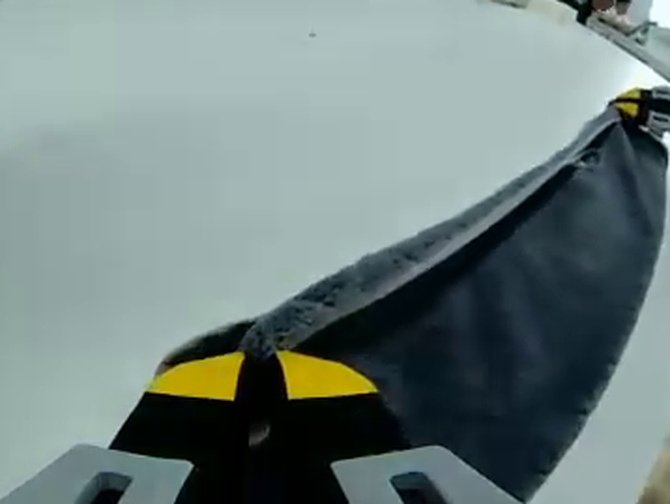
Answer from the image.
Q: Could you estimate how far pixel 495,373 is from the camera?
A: 0.169 m, roughly.
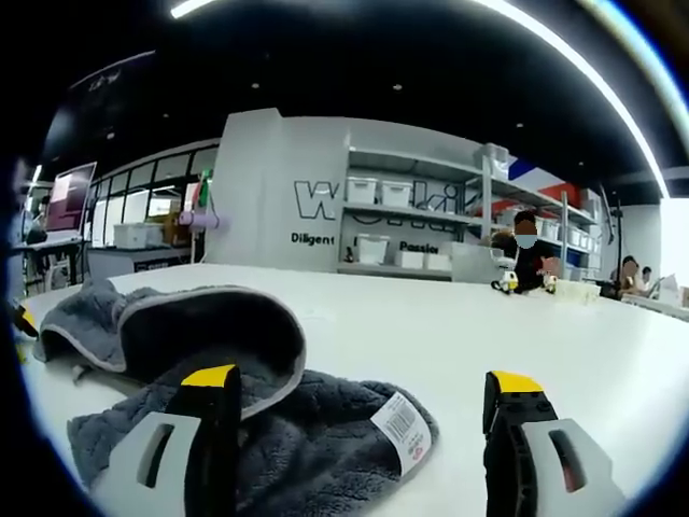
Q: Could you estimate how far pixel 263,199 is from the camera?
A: 2.446 m, roughly.
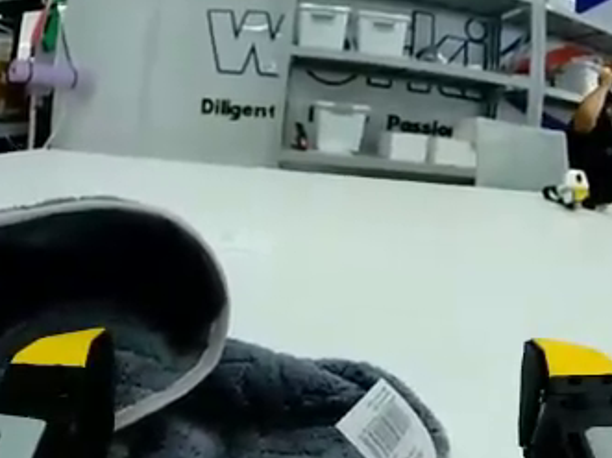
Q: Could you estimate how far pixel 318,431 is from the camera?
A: 0.154 m, roughly.
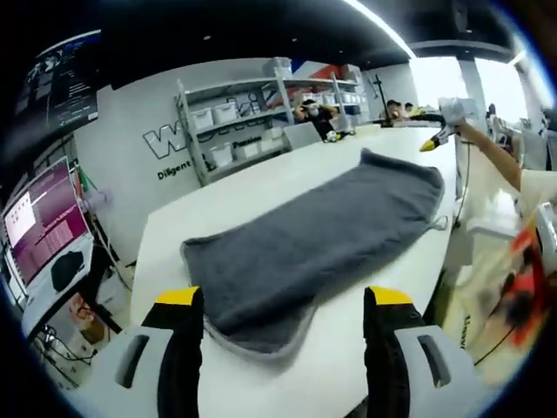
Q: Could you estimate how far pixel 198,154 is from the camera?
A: 1.938 m, roughly.
